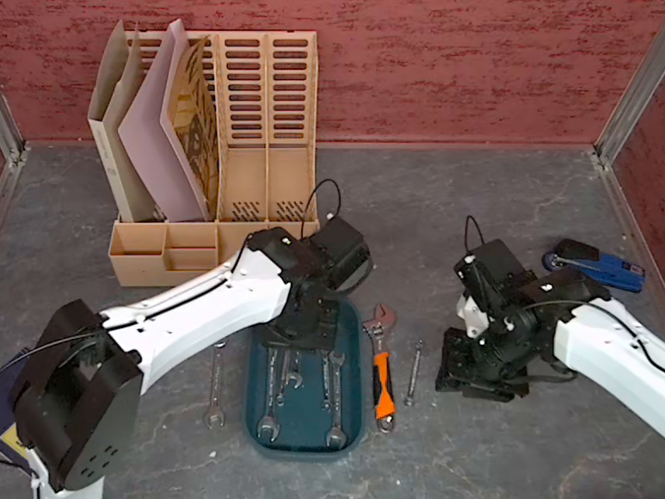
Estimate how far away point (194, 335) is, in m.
0.537
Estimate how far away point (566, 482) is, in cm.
84.1
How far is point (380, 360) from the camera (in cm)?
94.3
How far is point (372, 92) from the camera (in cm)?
117.1
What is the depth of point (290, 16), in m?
1.037
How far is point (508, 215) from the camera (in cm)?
113.5
